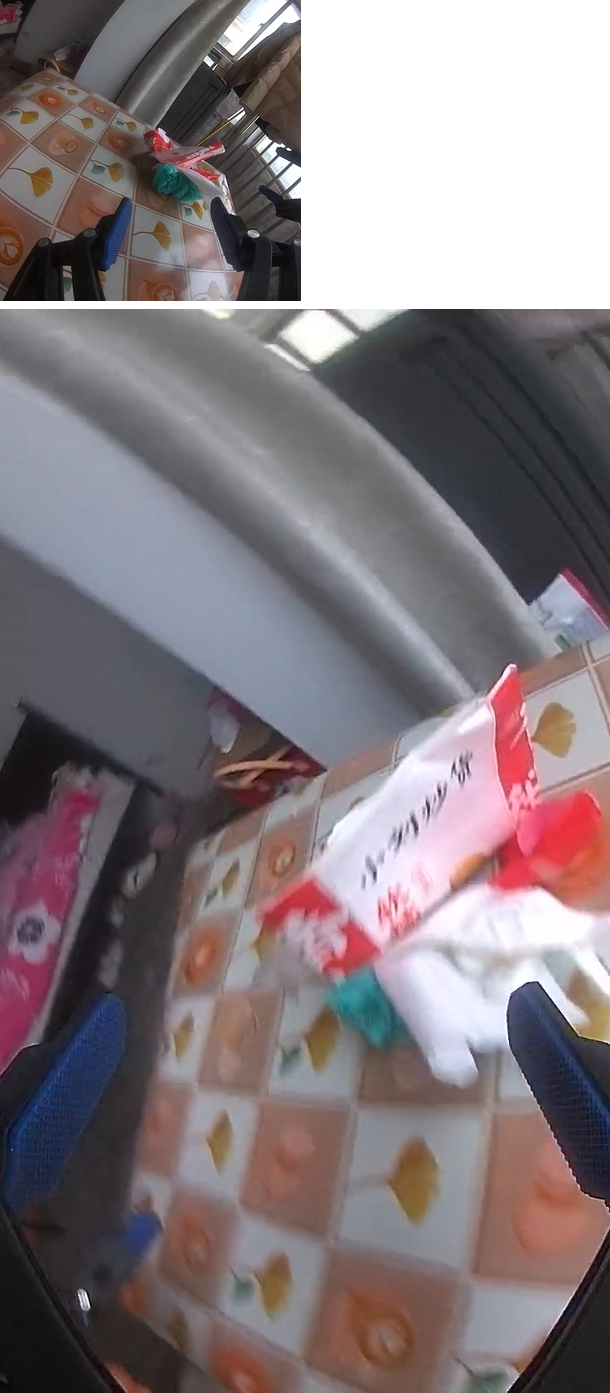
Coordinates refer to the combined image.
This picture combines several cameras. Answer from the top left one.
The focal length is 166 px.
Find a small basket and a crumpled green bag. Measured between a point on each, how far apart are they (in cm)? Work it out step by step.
Small basket: pixel (53, 61), depth ≈ 66.8 cm
Crumpled green bag: pixel (174, 182), depth ≈ 31.8 cm
Offset in the image plane ≈ 94.3 cm
Depth offset = 66.8 - 31.8 = 35.0 cm
Distance = sqrt(offset in the image plane^2 + depth offset^2) = sqrt(94.3^2 + 35.0^2) = 100.6 cm
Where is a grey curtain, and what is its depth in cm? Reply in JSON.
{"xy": [169, 61], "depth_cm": 71.6}
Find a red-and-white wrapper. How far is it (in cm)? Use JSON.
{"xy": [190, 155], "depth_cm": 29.3}
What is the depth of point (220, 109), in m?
1.358
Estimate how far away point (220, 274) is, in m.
0.249
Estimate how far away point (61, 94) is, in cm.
33.2
